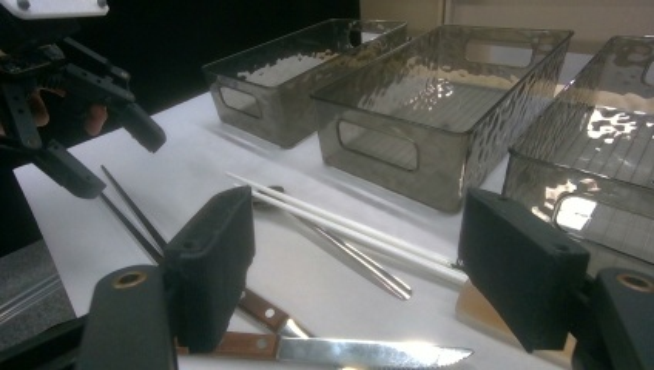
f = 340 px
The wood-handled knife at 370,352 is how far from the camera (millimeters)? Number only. 189
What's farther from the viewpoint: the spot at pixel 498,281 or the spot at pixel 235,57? spot at pixel 235,57
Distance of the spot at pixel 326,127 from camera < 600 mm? yes
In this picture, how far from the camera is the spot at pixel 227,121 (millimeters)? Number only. 461
